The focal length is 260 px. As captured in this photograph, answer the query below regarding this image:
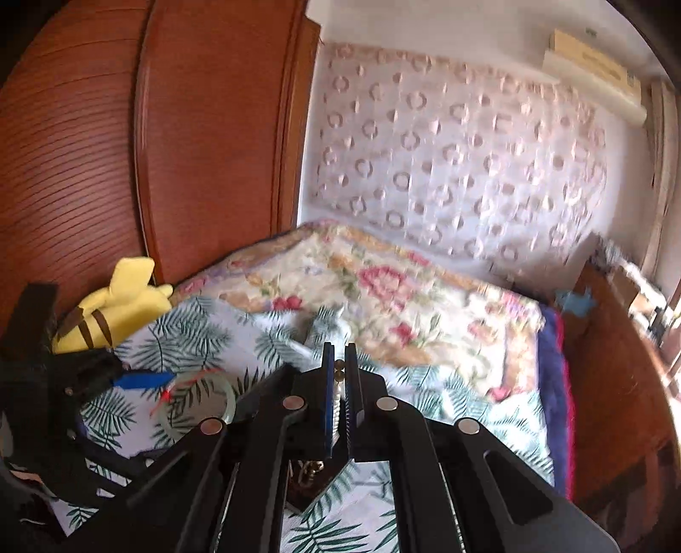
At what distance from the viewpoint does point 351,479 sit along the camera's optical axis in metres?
0.231

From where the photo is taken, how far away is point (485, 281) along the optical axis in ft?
6.075

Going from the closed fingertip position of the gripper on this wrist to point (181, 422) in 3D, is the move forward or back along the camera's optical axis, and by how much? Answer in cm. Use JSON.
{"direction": "forward", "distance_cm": 12.1}

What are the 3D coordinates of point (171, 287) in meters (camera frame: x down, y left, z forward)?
(0.001, 0.588, 0.786)

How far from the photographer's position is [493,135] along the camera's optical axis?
1337 mm

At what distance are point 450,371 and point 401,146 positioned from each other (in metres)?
1.649

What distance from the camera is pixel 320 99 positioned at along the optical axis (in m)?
1.775

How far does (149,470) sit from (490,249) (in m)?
2.086

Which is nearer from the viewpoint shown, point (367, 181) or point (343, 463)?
point (343, 463)

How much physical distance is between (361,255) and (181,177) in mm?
884

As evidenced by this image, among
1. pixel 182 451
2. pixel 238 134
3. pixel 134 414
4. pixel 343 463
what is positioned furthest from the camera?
pixel 238 134

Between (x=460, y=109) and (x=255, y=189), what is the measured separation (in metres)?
1.476

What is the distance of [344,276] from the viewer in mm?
1093

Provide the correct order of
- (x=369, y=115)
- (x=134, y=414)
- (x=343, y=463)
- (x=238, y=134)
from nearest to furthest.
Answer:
(x=343, y=463) < (x=134, y=414) < (x=238, y=134) < (x=369, y=115)

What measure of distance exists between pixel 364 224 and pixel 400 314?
1.367 metres

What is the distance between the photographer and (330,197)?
7.153 feet

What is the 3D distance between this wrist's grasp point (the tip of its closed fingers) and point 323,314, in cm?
66.2

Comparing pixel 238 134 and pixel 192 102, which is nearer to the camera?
pixel 192 102

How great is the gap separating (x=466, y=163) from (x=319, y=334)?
160.3 cm

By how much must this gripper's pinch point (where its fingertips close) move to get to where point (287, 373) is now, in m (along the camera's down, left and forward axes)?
(0.066, 0.063, 0.165)

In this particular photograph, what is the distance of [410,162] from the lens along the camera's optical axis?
68.34 inches

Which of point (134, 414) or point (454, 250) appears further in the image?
point (454, 250)

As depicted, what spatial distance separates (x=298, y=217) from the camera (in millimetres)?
2415

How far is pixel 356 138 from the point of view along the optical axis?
1.830 meters

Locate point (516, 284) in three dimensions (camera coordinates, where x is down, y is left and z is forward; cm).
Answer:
(-1.7, -137.1, 169.8)

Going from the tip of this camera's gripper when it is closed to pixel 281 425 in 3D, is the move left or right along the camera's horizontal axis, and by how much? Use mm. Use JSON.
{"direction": "left", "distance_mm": 19}

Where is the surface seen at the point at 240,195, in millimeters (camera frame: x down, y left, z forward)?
(-409, 440, 1058)
